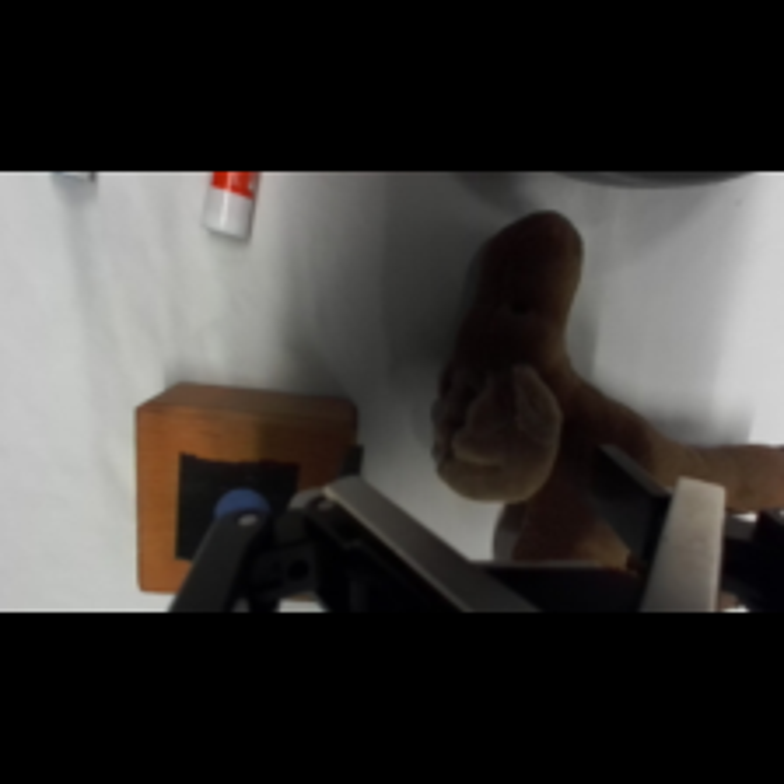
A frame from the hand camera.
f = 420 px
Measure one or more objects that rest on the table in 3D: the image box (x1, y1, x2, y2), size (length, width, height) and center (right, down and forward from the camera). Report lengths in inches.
brown wooden box: [136, 385, 357, 592]; [3.6, 3.4, 1.4]; [-2.6, 1.8, 7.9] in

